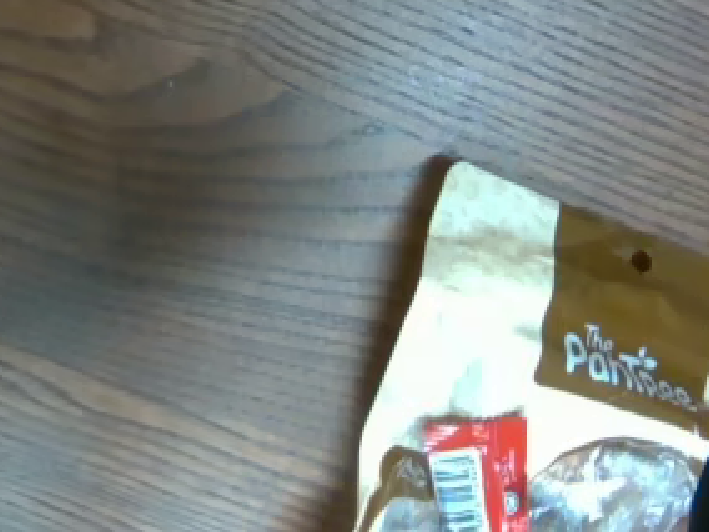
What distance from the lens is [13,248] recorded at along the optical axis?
276 millimetres

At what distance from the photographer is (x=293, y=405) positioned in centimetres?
30.6

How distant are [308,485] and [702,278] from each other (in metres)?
0.162

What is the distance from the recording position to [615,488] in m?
0.295

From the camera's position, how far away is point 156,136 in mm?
272

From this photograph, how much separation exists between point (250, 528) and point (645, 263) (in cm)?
17.6

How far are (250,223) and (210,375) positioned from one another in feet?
0.195

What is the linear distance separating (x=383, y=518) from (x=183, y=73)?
170 mm

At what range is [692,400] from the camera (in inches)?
11.59

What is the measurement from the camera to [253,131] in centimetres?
27.6

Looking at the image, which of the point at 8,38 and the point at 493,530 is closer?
the point at 8,38

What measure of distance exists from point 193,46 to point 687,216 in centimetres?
18.5

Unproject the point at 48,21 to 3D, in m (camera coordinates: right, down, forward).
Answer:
(-0.103, -0.082, 0.256)

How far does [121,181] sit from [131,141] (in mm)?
15

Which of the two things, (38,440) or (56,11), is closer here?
(56,11)

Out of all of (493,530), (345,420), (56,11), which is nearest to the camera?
(56,11)

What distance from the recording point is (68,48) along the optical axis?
10.23 inches

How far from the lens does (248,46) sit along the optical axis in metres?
0.268

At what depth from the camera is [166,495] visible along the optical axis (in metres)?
0.310

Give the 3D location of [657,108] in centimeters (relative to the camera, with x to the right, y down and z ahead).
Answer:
(10.4, -5.5, 29.4)

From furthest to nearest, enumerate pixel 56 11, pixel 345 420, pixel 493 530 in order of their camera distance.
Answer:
pixel 345 420, pixel 493 530, pixel 56 11

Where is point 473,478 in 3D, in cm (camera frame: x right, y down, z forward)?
(3.8, 7.1, 28.7)

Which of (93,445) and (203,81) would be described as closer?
(203,81)
